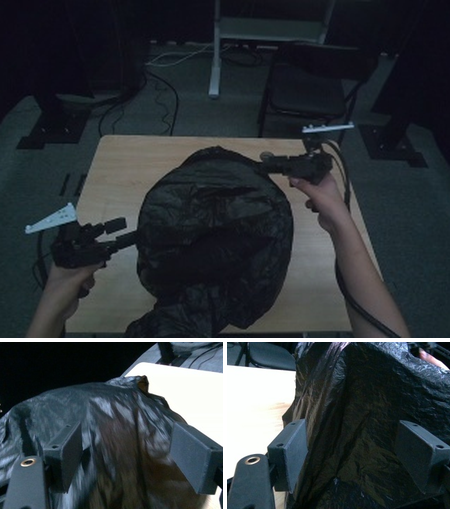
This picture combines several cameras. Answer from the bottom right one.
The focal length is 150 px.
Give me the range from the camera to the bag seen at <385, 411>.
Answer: 132mm
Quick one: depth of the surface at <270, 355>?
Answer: 1030mm
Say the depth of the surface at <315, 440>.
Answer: 155mm
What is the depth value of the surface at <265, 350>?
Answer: 1044mm
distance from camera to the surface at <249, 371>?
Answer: 471mm
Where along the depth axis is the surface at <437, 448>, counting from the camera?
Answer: 68mm
